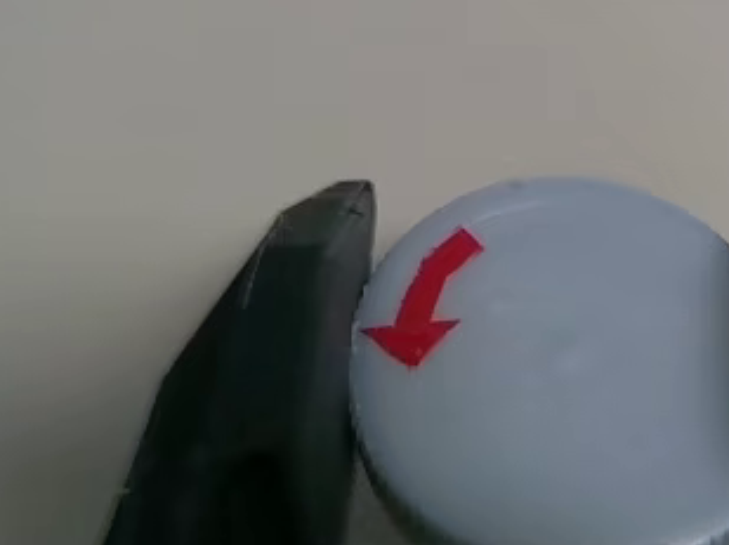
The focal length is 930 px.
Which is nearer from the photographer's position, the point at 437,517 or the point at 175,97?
the point at 437,517

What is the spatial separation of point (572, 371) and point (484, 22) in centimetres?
9.3

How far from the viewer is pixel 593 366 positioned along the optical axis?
9.7cm

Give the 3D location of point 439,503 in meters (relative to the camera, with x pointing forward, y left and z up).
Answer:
(0.095, -0.008, -0.023)

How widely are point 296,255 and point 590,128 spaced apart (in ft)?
0.236

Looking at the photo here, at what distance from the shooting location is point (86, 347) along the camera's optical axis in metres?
0.147

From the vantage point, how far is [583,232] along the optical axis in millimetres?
106

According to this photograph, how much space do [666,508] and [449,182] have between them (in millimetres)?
74

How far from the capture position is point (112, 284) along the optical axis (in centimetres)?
15.3

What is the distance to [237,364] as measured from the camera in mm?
88

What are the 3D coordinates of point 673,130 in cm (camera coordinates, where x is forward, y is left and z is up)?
(15.0, -5.2, 2.3)

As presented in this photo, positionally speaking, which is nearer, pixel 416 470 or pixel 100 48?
pixel 416 470

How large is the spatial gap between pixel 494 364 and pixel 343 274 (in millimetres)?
19

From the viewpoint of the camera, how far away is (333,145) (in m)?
0.160

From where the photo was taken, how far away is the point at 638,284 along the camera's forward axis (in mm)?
102

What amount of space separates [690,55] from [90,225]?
0.351 ft

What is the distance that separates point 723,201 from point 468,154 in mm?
42

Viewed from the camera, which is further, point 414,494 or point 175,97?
point 175,97

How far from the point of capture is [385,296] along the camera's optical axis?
0.107 meters

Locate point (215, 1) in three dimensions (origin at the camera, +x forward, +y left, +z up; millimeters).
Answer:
(185, 30, 54)

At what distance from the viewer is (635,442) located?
94 mm
